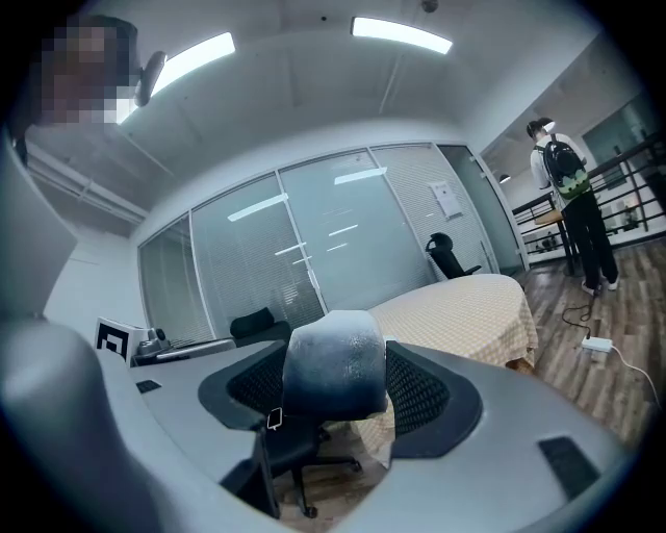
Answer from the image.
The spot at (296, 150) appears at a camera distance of 1533 mm.
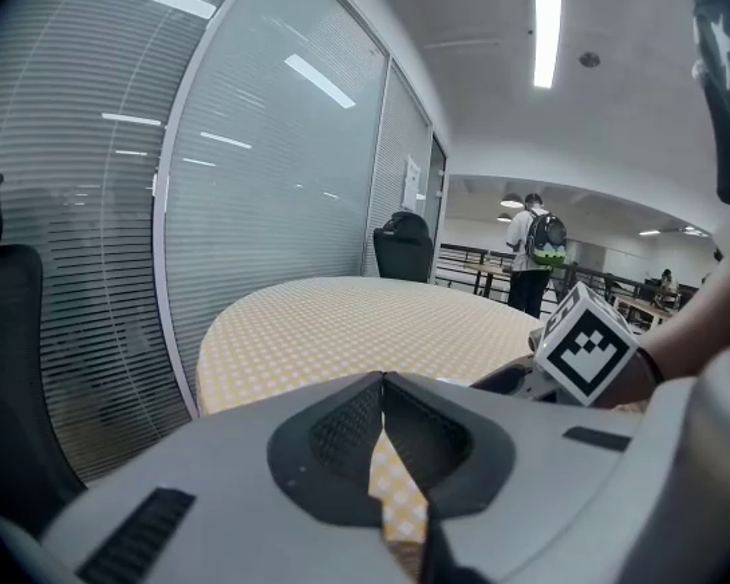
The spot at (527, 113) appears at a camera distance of 1792 mm.
